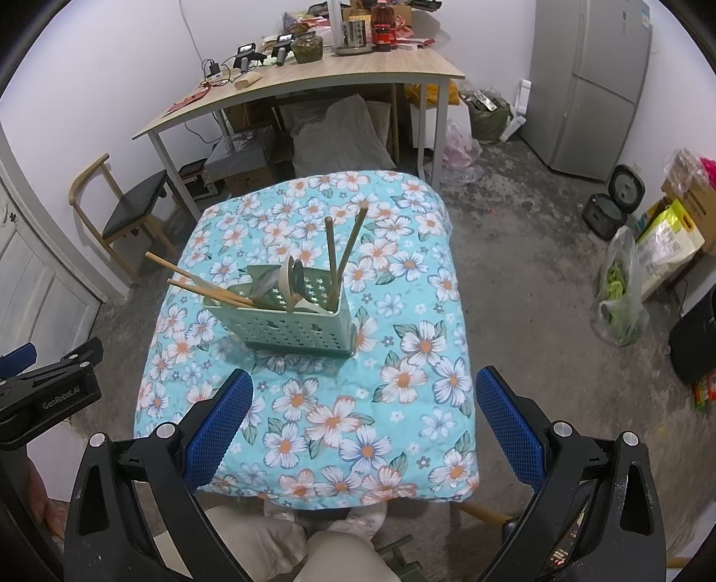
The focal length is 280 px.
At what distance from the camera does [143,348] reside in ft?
3.23

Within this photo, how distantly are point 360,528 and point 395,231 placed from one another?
28.26 inches

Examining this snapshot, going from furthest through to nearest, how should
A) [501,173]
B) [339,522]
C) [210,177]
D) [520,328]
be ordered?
[501,173] > [210,177] > [520,328] > [339,522]

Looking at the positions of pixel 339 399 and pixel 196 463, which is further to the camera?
pixel 339 399

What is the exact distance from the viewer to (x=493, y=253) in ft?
3.60

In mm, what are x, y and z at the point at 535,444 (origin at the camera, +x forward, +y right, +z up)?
(60, 52, -45)

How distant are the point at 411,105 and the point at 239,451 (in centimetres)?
177.2

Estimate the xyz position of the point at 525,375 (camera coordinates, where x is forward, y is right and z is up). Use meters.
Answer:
(0.800, 0.576, -0.289)

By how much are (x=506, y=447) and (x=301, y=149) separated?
132.1 cm

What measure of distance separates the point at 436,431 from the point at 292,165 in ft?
4.27

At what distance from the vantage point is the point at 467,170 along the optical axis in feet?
4.41

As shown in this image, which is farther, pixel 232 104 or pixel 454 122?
pixel 454 122

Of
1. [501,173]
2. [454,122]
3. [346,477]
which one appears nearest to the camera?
[346,477]

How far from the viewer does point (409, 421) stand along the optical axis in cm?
33.9

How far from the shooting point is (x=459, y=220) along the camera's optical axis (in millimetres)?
1218

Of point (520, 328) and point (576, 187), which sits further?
point (576, 187)

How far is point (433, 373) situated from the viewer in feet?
1.21

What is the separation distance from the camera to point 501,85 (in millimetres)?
1414

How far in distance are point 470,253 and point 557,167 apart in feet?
3.67

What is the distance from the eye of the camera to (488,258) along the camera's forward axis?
3.560 ft

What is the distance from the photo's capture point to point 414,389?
1.192 feet

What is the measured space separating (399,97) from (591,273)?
1456mm

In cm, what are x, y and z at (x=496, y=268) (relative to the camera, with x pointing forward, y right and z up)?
(105.4, 57.4, 9.4)
